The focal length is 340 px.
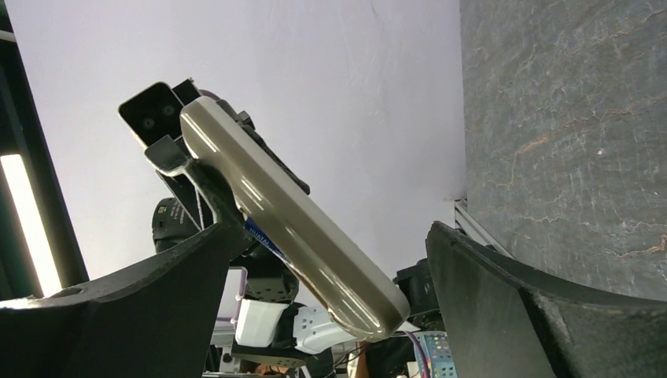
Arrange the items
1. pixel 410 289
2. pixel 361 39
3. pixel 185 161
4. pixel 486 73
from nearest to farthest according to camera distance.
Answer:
1. pixel 185 161
2. pixel 410 289
3. pixel 486 73
4. pixel 361 39

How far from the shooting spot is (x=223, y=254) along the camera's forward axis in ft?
0.457

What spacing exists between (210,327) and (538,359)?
0.103 metres

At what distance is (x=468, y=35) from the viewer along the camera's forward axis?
55.1 cm

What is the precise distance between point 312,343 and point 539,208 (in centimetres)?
36.4

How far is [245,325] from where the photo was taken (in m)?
0.463

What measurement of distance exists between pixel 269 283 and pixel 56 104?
0.758m

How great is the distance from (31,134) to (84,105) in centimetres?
153.3

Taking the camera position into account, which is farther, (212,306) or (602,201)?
(602,201)

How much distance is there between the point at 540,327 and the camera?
0.068 metres

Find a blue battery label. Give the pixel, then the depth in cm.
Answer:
(259, 233), 14.2 cm

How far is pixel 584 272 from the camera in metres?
0.304

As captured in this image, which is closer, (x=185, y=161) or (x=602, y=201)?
(x=185, y=161)

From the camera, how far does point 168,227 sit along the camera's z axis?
30.3cm

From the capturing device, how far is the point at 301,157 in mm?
745

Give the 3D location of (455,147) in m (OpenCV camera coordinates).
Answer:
(0.258, -0.089, 0.711)

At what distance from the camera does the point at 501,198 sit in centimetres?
48.2

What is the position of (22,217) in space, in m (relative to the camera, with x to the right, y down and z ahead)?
(-1.615, 0.144, 1.759)
